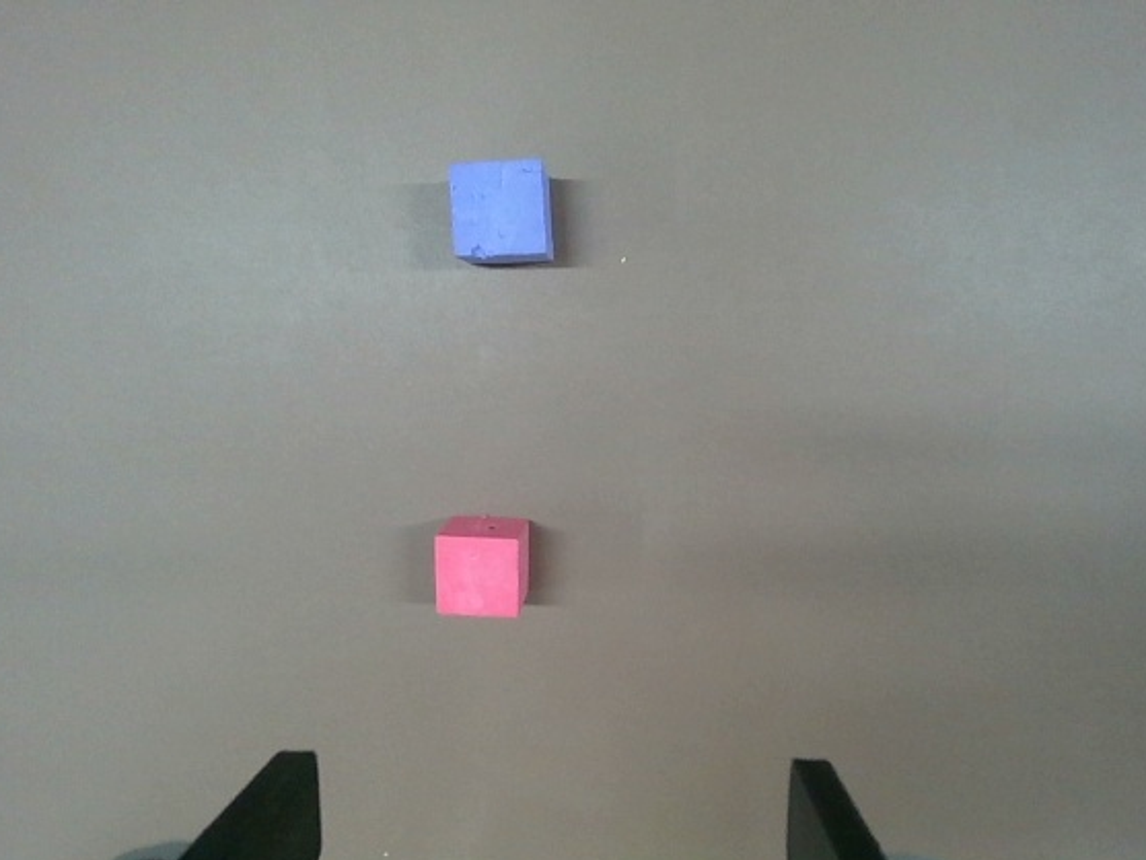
If the items were numbered upward starting from the bottom of the picture, which of the pinkish-red cube seen at [482, 568] or the purple-blue cube seen at [498, 212] gets the smaller number? the pinkish-red cube
To crop the purple-blue cube seen at [498, 212] out of the photo while keeping the pinkish-red cube seen at [482, 568], which edge should you trim from: top or bottom? top
